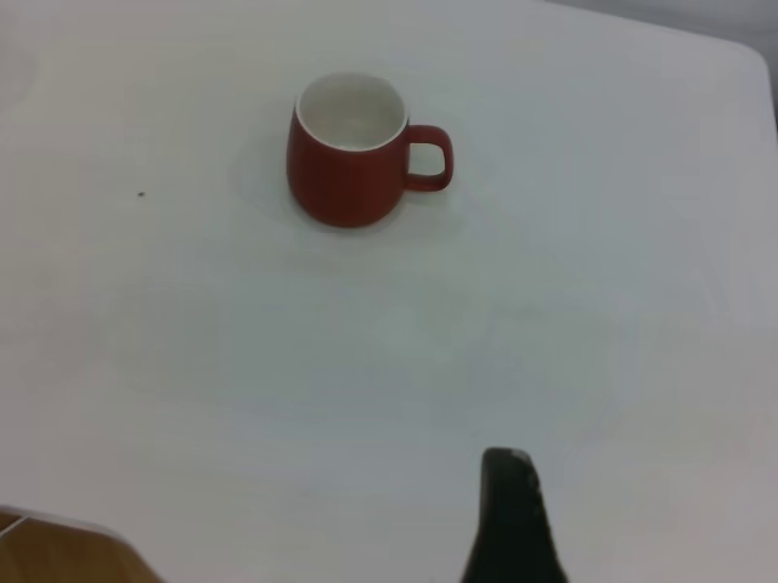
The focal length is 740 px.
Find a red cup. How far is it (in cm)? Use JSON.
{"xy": [353, 136], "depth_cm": 59.6}
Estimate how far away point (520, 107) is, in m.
0.656
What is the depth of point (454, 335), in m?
0.531
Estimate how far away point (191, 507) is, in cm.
45.5
